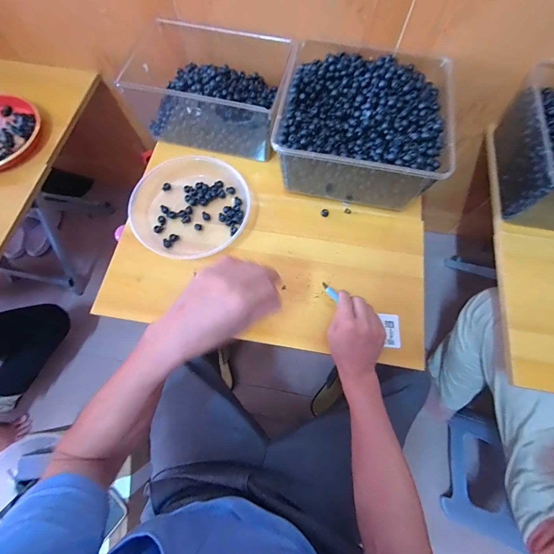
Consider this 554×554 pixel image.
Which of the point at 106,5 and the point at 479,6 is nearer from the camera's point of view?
the point at 479,6

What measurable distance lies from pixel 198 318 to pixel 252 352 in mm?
712

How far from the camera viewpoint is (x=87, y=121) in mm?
954

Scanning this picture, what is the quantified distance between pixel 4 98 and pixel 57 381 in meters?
0.83

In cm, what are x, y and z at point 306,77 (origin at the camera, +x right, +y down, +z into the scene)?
(5.6, -38.3, 54.7)

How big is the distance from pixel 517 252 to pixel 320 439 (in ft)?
1.76

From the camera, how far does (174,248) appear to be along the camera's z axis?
0.56 m

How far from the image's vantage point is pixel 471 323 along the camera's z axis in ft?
2.10

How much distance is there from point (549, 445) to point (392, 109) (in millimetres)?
665

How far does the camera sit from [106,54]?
34.44 inches

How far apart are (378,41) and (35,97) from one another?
35.05 inches

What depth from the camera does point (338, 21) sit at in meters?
0.56

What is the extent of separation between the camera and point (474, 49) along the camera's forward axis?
56.2cm

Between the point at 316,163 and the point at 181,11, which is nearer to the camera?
the point at 316,163

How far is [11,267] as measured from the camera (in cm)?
96.9

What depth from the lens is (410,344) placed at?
511mm

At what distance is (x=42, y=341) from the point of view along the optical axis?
858 mm

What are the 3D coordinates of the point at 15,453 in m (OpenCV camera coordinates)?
(-0.613, 0.414, 0.668)

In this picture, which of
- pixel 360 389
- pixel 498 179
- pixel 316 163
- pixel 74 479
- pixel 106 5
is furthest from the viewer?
pixel 106 5

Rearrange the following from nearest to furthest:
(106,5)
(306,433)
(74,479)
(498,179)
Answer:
(74,479), (306,433), (498,179), (106,5)

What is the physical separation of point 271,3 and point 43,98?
0.68m

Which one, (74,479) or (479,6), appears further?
(479,6)

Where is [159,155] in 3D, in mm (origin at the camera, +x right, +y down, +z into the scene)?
(-270, -280, 658)
